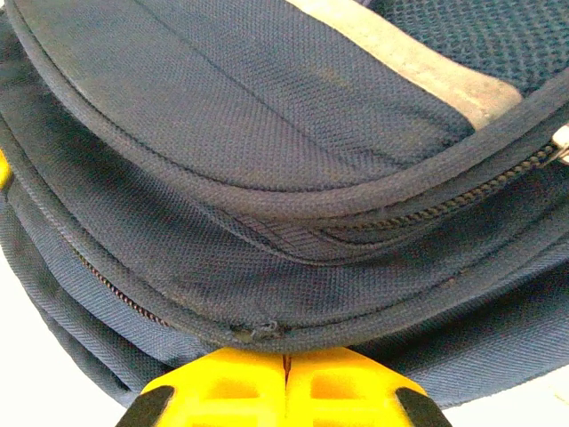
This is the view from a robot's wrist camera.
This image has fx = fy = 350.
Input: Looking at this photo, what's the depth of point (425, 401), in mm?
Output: 60 millimeters
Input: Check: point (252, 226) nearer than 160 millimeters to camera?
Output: Yep
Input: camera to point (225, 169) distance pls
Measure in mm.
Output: 71 millimeters
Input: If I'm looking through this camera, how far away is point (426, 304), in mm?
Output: 71 millimeters
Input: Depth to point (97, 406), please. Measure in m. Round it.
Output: 0.21 meters
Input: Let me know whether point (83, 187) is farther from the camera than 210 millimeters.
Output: Nope
